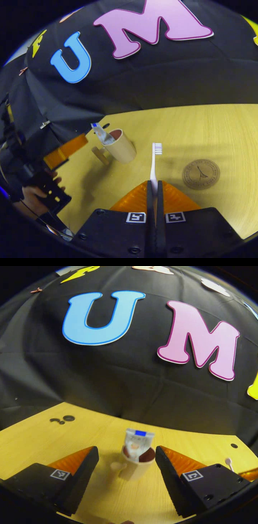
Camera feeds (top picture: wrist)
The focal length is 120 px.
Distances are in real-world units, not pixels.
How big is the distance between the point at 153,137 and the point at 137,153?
0.09 m

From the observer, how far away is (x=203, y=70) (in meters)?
0.27

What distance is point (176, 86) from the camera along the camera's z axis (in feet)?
1.24

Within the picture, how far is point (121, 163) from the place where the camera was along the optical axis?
1.148 ft

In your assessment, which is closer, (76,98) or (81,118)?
(76,98)

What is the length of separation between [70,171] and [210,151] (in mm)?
552

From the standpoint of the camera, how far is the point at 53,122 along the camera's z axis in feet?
2.79

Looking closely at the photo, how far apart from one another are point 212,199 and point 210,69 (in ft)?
1.36

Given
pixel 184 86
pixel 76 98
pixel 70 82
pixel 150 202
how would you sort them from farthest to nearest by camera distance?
pixel 76 98, pixel 70 82, pixel 184 86, pixel 150 202

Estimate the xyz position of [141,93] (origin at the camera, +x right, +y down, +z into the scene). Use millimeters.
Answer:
(50, -176, 485)

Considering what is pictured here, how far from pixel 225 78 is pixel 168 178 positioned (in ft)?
1.31

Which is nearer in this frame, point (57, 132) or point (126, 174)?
point (126, 174)

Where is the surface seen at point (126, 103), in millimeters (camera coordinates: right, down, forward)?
(-15, -148, 573)

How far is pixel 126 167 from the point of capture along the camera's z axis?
335 millimetres

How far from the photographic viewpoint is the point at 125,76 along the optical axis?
1.408 ft

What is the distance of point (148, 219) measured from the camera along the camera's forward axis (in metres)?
0.06

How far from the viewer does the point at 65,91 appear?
65.5 centimetres

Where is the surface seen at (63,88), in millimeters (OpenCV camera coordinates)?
(-448, -301, 634)

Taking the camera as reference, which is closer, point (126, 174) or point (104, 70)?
point (126, 174)

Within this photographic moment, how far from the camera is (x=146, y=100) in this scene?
0.51 metres

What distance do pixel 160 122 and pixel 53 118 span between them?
877 mm

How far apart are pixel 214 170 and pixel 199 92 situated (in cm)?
31.9

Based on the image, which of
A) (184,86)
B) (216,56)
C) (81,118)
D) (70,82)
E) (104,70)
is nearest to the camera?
(216,56)
